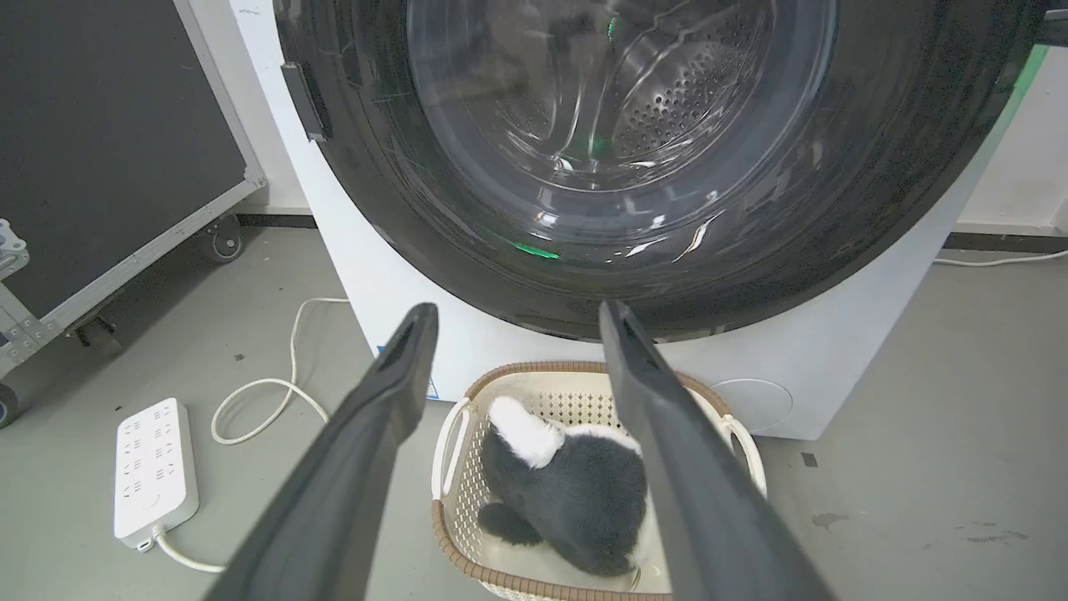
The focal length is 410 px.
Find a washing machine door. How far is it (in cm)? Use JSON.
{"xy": [401, 208], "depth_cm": 36.9}
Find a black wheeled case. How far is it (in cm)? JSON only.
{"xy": [101, 125], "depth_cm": 72.6}
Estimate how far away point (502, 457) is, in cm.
45.7
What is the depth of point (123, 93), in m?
0.76
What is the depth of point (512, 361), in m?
0.52
